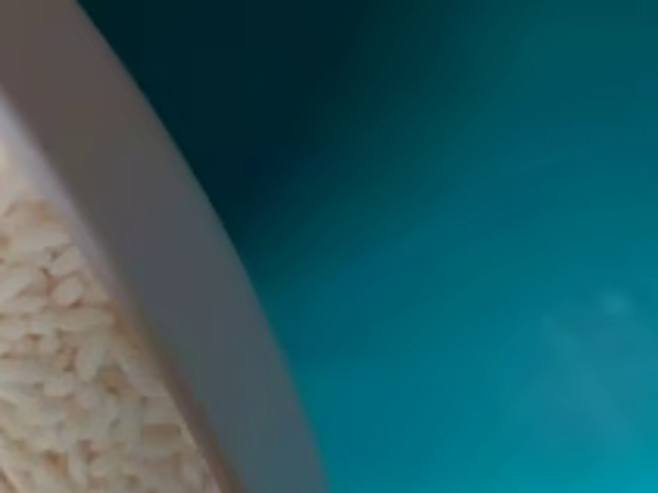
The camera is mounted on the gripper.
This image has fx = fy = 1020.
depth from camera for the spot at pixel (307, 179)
Approximately 6.5 in.
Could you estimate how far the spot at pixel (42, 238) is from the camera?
Around 3.3 in.
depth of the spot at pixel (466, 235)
I'd say 6.2 in.
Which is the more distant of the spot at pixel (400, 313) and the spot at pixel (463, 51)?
I think the spot at pixel (400, 313).
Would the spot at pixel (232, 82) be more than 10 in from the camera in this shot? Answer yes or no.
No.
